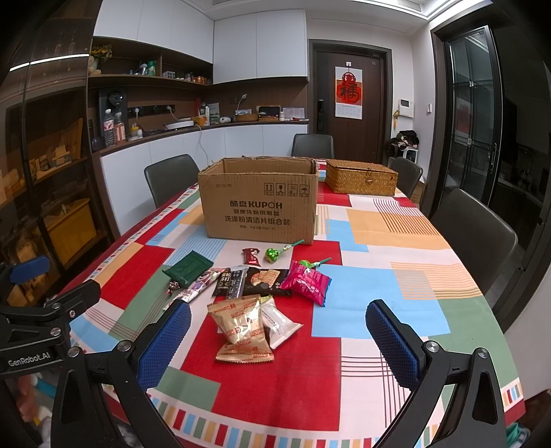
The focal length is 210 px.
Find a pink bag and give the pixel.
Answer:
[307, 281]

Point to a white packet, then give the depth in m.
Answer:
[281, 322], 0.247 m

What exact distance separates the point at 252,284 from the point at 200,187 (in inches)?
8.65

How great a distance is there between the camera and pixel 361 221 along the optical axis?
20.72 inches

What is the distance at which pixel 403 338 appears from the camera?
0.231 ft

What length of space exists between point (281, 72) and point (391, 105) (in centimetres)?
128.9

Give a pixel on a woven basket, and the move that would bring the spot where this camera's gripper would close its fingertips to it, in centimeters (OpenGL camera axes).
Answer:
(360, 179), offset (28.3, 23.7, -55.3)

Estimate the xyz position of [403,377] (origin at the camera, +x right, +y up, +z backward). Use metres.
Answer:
(0.050, -0.056, -0.060)

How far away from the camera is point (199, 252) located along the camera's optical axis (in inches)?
16.35

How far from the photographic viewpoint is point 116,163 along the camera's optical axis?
32.99 inches

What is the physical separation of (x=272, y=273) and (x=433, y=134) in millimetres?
2124

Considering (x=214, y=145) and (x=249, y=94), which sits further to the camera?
(x=249, y=94)

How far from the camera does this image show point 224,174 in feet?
1.22

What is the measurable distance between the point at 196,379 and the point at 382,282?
32.0 cm

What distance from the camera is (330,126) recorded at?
7.473ft

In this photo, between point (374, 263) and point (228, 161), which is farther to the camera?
point (228, 161)

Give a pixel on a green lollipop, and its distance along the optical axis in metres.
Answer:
[274, 256], 0.378 metres

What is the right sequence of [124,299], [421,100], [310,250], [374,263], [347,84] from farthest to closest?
[347,84] → [421,100] → [310,250] → [374,263] → [124,299]

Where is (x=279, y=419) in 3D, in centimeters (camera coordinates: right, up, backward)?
(0.1, -18.5, -15.7)

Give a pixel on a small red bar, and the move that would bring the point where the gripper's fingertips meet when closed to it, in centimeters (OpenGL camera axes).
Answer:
(251, 256), offset (-4.8, 0.3, -24.6)

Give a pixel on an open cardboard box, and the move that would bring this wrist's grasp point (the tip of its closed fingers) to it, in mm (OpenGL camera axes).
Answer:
[260,203], offset (-35, 100, -266)

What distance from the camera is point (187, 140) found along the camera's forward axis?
1.45 m

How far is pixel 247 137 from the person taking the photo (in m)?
2.06
